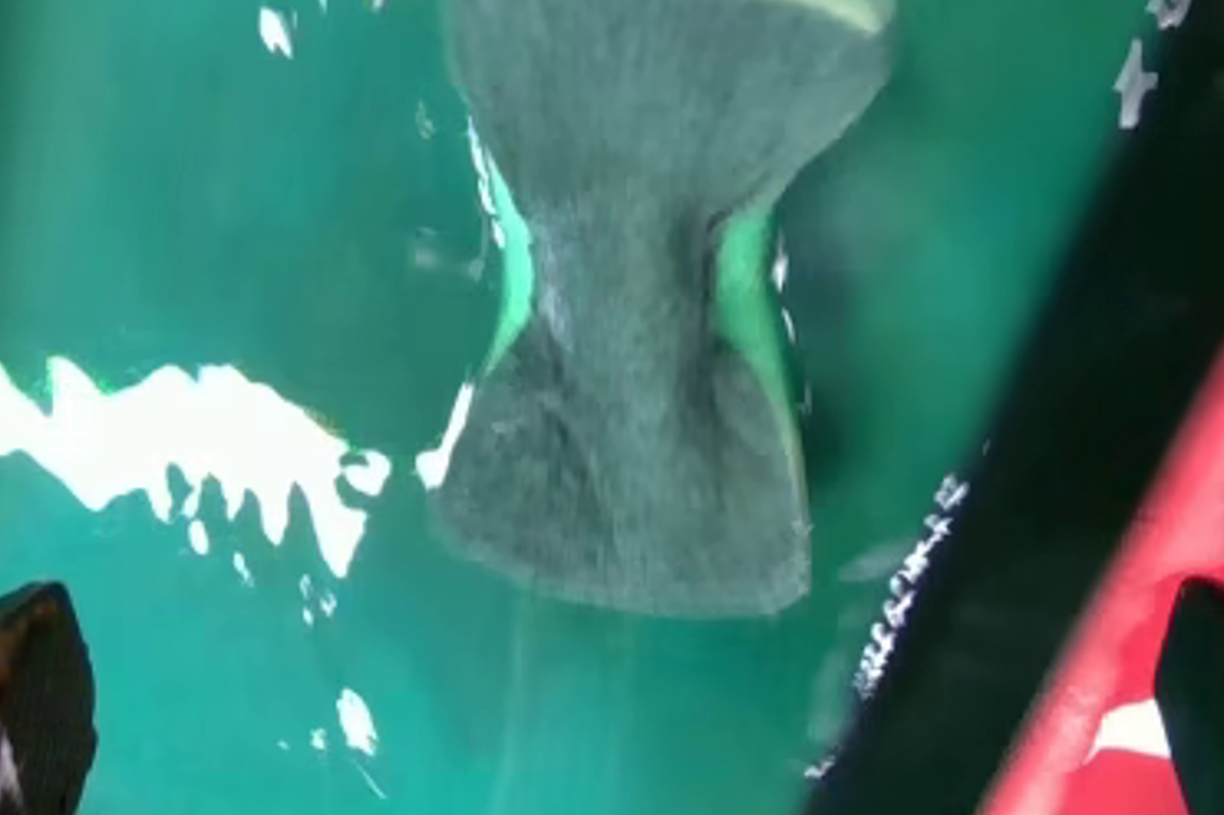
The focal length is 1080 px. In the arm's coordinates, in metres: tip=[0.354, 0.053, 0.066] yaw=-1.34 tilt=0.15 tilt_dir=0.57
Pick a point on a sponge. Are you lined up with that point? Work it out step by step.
Sponge: pixel (644, 292)
Where the gripper would land: (639, 416)
Offset right in the image: about 0.001 m
Offset up in the image: about 0.016 m
Image right, in the arm's axes = (cos(yaw), sin(yaw)) = (cos(-1.34), sin(-1.34)) = (0.229, -0.973)
Image up, in the arm's axes = (-sin(yaw), cos(yaw)) = (0.973, 0.229)
Move = offset right * image right + offset up * image up = 0.001 * (0.229, -0.973) + 0.016 * (0.973, 0.229) = (0.016, 0.003) m
Target = tip + move = (0.354, 0.053) + (0.016, 0.003) = (0.370, 0.056) m
Length of the move = sqrt(0.016^2 + 0.003^2) = 0.016 m
Lined up (within 0.02 m)? 0.016 < 0.02, so yes
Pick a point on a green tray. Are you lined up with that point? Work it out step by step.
Green tray: pixel (166, 160)
Where the gripper would land: (639, 416)
Offset right in the image: about -0.073 m
Offset up in the image: about 0.024 m
Image right, in the arm's axes = (cos(yaw), sin(yaw)) = (cos(-1.34), sin(-1.34)) = (0.229, -0.973)
Image up, in the arm's axes = (-sin(yaw), cos(yaw)) = (0.973, 0.229)
Move = offset right * image right + offset up * image up = -0.073 * (0.229, -0.973) + 0.024 * (0.973, 0.229) = (0.007, 0.077) m
Target = tip + move = (0.354, 0.053) + (0.007, 0.077) = (0.361, 0.130) m
Length of the move = sqrt(0.007^2 + 0.077^2) = 0.077 m
Lined up (within 0.02 m)? 0.077 >= 0.02, so no
